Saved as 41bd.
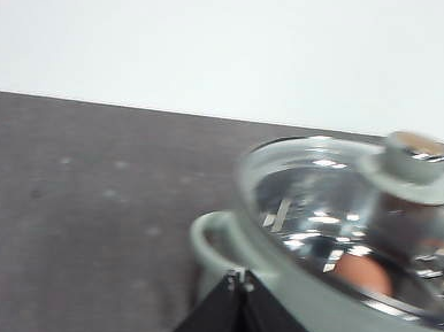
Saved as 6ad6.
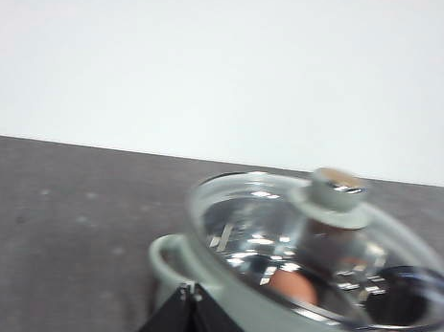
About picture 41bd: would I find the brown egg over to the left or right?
Right
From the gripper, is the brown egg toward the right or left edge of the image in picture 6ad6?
Right
